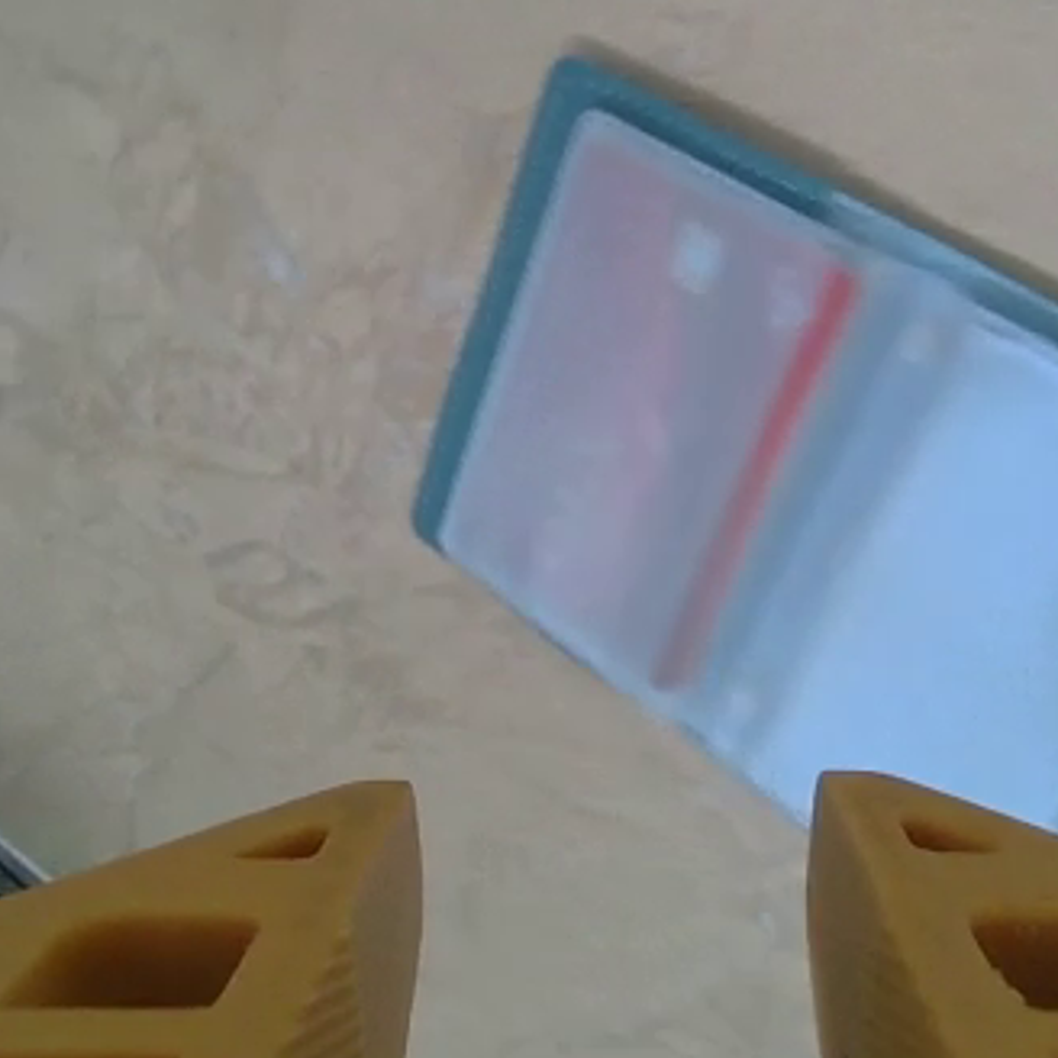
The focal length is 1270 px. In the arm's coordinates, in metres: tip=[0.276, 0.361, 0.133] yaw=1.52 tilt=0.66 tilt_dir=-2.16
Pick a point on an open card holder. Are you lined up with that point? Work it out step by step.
Open card holder: pixel (1037, 582)
Spot straight below the gripper: (1048, 509)
Gap right in the picture ≈ -0.001 m
Gap up in the picture ≈ -0.012 m
Picture right, in the arm's axes = (cos(yaw), sin(yaw)) = (cos(1.52), sin(1.52)) = (0.051, 0.999)
Picture up, in the arm's axes = (-sin(yaw), cos(yaw)) = (-0.999, 0.051)
Move = gap right * picture right + gap up * picture up = -0.001 * (0.051, 0.999) + (-0.012) * (-0.999, 0.051) = (0.012, -0.002) m
Goal = tip + move = (0.276, 0.361) + (0.012, -0.002) = (0.288, 0.359) m
Length of the move = sqrt(0.012^2 + (-0.002)^2) = 0.012 m
Lined up (within 0.02 m)? 0.012 < 0.02, so yes
